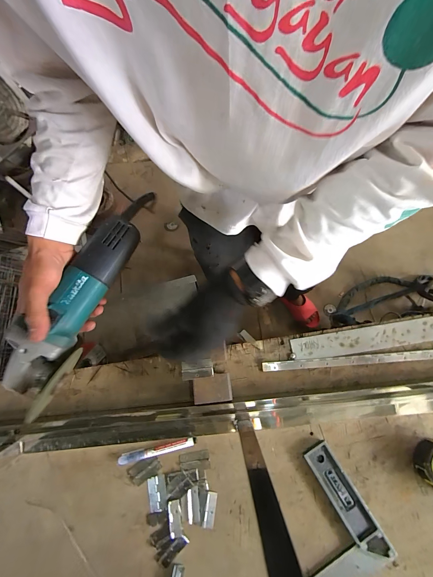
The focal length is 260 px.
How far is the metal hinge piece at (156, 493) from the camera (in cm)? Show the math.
Edge pixels: (155, 476), (159, 513)
True span parallel to the image plane ~ 6.3 cm
Apparent span = sqrt((159 - 155)**2 + (513 - 476)**2) = 37 px
Depth = focal length * true span / apparent span = 260 * 6.3 / 37 = 44.3 cm
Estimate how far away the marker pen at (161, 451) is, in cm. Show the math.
Edge pixels: (117, 462), (196, 439)
True span parallel to the image plane ~ 14.5 cm
Apparent span = sqrt((196 - 117)**2 + (462 - 439)**2) = 82 px
Depth = focal length * true span / apparent span = 260 * 14.5 / 82 = 46.0 cm
